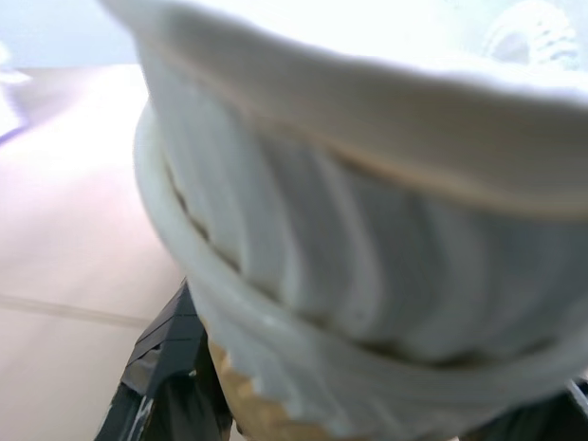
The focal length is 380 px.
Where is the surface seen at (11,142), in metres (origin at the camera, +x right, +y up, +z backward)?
(-0.294, 0.081, -0.381)

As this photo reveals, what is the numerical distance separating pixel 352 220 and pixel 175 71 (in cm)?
3.9

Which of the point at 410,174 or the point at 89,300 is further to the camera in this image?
the point at 89,300

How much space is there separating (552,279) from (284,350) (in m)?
0.037

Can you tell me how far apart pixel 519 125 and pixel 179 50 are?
0.060m

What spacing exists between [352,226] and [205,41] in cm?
5.0

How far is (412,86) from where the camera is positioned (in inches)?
2.54

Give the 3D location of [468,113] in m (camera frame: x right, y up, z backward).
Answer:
(0.029, 0.018, -0.062)

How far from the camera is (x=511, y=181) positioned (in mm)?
58

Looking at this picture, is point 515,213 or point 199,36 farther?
point 199,36

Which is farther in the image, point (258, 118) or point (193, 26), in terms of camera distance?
point (193, 26)

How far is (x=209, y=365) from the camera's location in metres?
0.062

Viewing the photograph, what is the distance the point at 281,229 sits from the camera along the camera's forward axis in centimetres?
4.9

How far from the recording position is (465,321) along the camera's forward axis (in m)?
0.051

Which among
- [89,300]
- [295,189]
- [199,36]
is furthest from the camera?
[89,300]

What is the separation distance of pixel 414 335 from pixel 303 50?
0.170 feet

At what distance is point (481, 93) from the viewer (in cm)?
6.3

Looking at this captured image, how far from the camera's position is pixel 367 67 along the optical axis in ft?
0.218

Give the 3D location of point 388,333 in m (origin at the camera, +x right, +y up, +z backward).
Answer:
(0.013, -0.016, -0.053)

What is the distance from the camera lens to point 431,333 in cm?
5.2

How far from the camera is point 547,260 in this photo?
0.160 feet

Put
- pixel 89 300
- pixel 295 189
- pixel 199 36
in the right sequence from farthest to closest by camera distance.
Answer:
pixel 89 300
pixel 199 36
pixel 295 189

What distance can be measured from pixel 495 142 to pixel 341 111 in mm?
25
